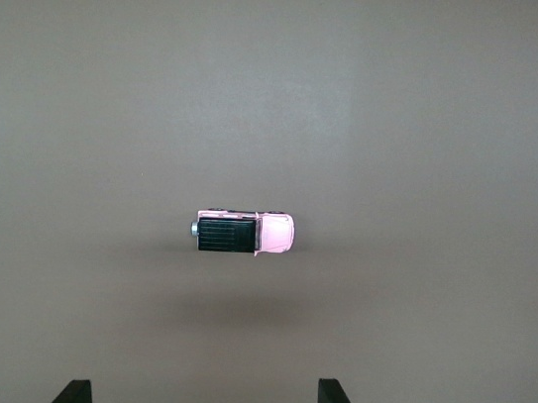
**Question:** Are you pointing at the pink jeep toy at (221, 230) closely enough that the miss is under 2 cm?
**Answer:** no

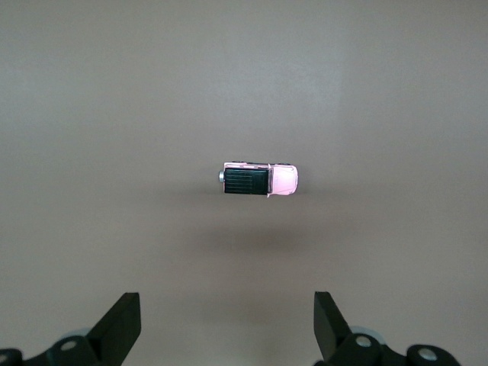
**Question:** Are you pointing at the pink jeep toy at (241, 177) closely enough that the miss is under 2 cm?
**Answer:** no

